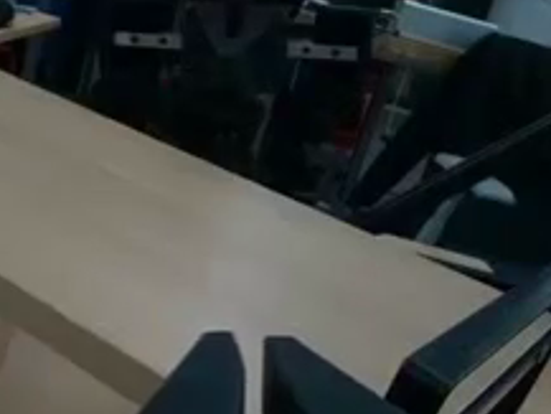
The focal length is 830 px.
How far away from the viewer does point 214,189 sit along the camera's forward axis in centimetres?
38.1

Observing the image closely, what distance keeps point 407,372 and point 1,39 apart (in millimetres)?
2026

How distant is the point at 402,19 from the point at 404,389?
8.874 ft

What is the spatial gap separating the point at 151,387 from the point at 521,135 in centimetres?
63.1

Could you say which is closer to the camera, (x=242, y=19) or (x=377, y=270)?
(x=377, y=270)

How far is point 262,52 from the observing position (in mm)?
562

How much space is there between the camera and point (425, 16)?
274.9 centimetres

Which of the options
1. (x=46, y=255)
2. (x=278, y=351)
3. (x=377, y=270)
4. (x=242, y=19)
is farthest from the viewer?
(x=242, y=19)

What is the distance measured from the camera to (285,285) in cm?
28.7

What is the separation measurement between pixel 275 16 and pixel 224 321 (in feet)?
1.18

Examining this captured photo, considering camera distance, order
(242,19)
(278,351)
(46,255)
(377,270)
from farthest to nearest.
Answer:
(242,19)
(377,270)
(46,255)
(278,351)

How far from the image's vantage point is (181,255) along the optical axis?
0.28m

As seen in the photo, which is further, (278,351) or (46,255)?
(46,255)

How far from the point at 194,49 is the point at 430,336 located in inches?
13.42

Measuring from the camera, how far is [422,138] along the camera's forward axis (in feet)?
8.40

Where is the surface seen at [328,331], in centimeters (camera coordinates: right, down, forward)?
(1.6, 3.9, 26.0)

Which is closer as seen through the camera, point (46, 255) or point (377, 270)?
point (46, 255)

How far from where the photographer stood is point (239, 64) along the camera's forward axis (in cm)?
56.3

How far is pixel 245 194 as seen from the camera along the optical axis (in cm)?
38.7

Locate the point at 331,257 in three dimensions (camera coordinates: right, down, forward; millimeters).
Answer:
(21, 20, 332)

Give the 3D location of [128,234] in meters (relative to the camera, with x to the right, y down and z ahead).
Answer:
(-0.052, 0.010, 0.286)

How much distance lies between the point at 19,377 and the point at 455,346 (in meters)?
0.33

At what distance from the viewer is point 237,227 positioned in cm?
33.5
